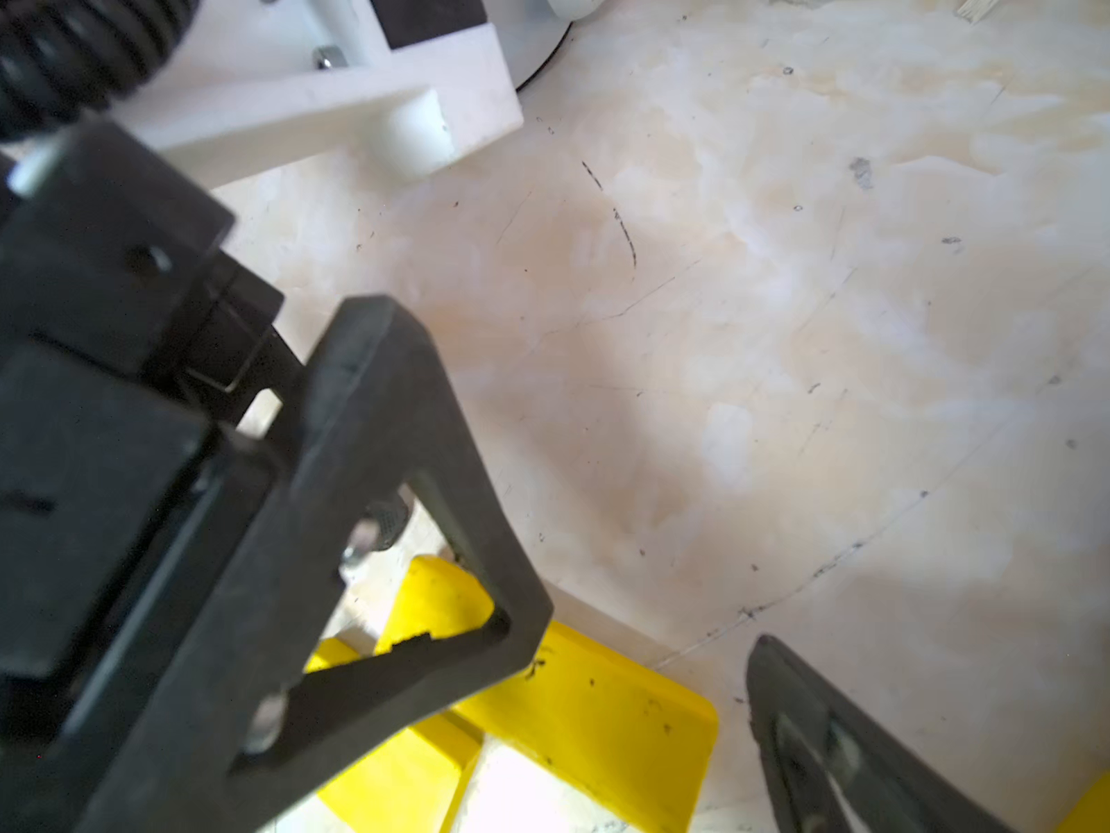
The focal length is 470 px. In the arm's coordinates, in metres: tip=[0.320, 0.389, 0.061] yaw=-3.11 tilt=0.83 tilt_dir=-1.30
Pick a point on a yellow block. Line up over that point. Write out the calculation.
Yellow block: pixel (601, 721)
Going straight down, the gripper lands at: (518, 669)
Error right in the image ≈ 0.017 m
Error up in the image ≈ -0.013 m
Image right, in the arm's axes = (cos(yaw), sin(yaw)) = (cos(-3.11), sin(-3.11)) = (-1.000, -0.032)
Image up, in the arm's axes = (-sin(yaw), cos(yaw)) = (0.032, -1.000)
Move = error right × image right + error up × image up = 0.017 × (-1.000, -0.032) + (-0.013) × (0.032, -1.000) = (-0.017, 0.012) m
New position = tip + move = (0.320, 0.389) + (-0.017, 0.012) = (0.303, 0.401) m
Distance to move = √((-0.017)² + 0.012²) = 0.021 m
Lined up to begin with (within 0.02 m)? 0.021 ≥ 0.02, so no
